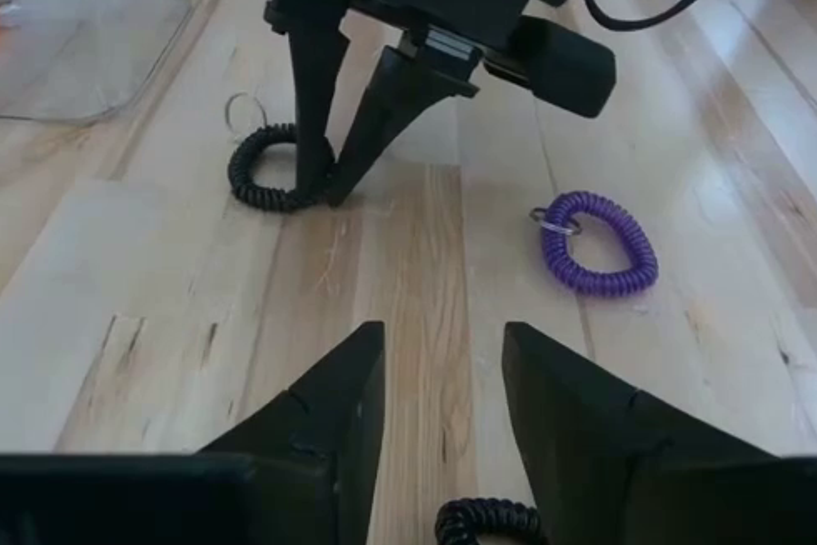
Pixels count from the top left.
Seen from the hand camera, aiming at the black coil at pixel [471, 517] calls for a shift down.
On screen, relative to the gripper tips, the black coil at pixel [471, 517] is lower.
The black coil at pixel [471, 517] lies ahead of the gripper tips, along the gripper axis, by 0.8 inches.
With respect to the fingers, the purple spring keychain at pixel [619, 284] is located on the right.
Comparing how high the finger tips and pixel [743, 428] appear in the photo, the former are higher.
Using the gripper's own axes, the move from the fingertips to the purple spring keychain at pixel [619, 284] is 3.0 inches to the right, 1.1 inches down and 3.9 inches forward.
